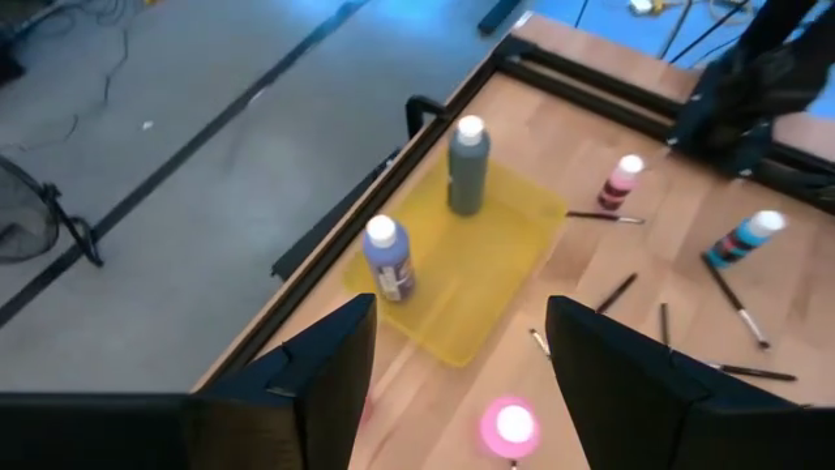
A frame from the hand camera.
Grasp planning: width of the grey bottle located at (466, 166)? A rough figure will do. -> To grasp the grey bottle located at (466, 166), the gripper must open about 47 mm.
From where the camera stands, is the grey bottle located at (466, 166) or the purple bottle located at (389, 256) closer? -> Of the grey bottle located at (466, 166) and the purple bottle located at (389, 256), the shallower in depth is the purple bottle.
